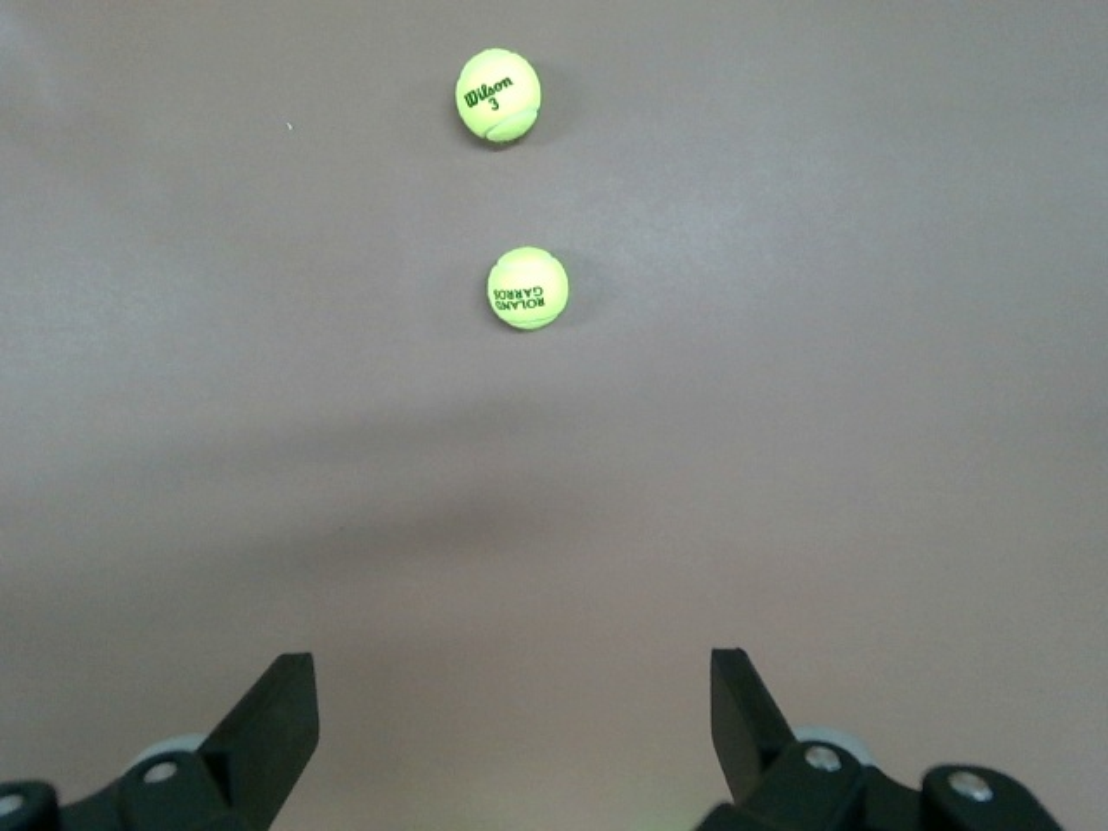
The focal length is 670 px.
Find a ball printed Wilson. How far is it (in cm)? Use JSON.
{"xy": [497, 94], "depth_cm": 51.8}
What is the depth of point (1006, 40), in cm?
57.1
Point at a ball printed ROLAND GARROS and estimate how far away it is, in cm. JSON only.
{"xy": [528, 289], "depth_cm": 54.4}
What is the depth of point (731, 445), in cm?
62.4
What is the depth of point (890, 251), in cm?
59.8
